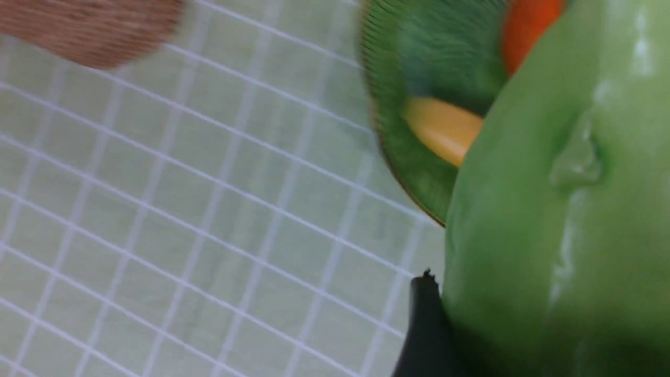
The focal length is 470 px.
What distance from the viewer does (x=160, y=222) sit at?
36.4 cm

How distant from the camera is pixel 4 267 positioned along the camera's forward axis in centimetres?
37.8

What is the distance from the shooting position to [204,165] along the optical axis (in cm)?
36.1

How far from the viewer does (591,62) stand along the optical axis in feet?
0.222

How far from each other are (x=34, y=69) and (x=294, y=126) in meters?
0.217

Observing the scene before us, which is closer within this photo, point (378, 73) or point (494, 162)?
point (494, 162)

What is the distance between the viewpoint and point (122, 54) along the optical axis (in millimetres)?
365

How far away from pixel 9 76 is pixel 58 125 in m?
0.061

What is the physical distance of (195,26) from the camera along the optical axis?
1.197 feet

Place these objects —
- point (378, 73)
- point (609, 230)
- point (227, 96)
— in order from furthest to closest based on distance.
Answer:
point (227, 96), point (378, 73), point (609, 230)

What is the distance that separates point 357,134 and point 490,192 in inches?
10.69

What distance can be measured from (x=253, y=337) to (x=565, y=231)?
313mm

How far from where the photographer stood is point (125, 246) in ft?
1.202

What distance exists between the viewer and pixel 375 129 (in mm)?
349

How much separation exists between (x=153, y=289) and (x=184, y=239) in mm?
45

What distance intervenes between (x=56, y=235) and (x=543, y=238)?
396mm

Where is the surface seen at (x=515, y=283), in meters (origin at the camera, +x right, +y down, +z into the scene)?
(0.028, 0.014, 0.077)

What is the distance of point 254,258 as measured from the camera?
1.159 ft

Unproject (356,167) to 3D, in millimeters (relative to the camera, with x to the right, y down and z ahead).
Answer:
(8, -21, 349)

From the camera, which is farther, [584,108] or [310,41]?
[310,41]

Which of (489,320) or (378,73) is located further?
(378,73)

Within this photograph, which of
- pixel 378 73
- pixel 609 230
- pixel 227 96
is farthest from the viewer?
pixel 227 96

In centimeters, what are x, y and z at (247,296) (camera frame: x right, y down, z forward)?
(-7.2, 7.4, 35.3)
